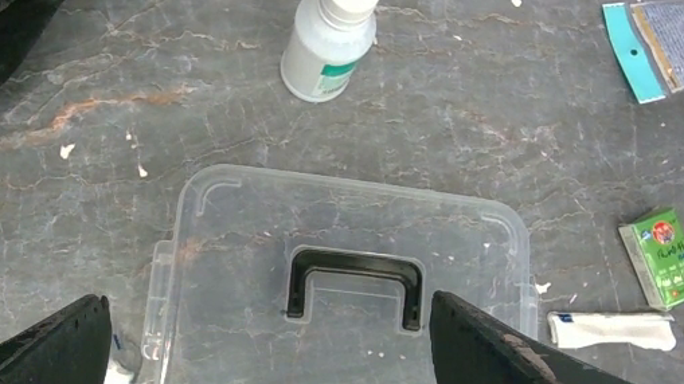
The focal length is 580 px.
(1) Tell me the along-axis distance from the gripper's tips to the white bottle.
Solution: ~19.6 cm
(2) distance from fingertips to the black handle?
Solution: ~20.6 cm
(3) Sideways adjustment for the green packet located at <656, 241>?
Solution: Right: 25.0 cm
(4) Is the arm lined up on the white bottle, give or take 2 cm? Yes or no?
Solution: No
